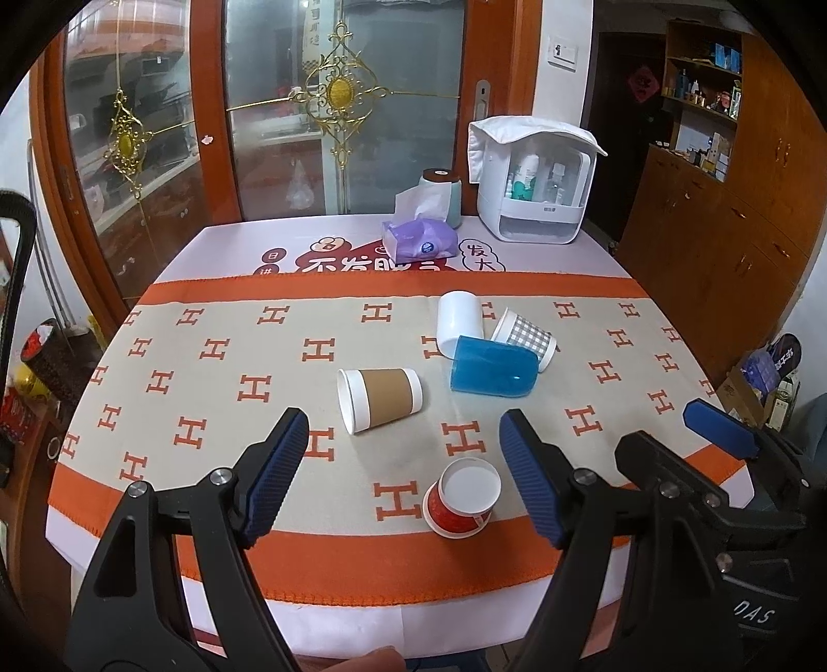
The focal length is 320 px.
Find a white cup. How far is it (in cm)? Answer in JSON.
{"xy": [458, 321], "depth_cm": 44.3}
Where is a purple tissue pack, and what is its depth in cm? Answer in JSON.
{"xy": [420, 242], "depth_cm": 62.4}
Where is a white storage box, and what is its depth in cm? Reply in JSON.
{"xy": [535, 199], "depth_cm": 68.5}
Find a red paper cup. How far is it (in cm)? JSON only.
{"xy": [462, 497], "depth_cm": 23.9}
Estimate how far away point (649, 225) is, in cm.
173.5
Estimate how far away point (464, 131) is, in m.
0.716
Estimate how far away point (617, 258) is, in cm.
216.4
